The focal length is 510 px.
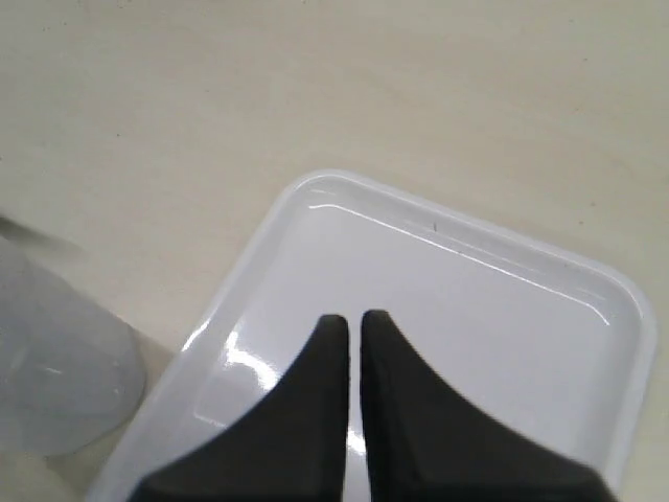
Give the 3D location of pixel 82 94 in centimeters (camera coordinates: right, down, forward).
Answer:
(-17.8, -9.6, 36.7)

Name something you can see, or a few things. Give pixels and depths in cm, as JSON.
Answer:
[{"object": "tray", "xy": [490, 314], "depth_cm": 25.9}]

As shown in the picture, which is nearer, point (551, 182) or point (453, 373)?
point (453, 373)

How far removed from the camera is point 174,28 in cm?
39.2

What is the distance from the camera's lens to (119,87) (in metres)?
0.367

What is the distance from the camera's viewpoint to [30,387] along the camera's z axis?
0.189m

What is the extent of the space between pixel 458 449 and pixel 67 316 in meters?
0.190

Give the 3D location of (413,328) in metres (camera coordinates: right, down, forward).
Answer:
(0.040, 0.049, 0.259)

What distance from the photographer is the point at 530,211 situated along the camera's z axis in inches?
11.14

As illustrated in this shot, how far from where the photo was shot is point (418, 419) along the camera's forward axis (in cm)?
7.1

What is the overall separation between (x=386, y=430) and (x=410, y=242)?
21.6 centimetres

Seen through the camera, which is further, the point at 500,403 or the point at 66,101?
the point at 66,101

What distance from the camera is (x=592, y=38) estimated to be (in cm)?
34.0

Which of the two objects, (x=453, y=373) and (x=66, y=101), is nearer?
(x=453, y=373)

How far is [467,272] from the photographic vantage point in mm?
271

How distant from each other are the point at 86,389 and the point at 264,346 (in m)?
0.082

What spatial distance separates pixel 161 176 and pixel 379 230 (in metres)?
0.143

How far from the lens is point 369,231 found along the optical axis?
28.9cm
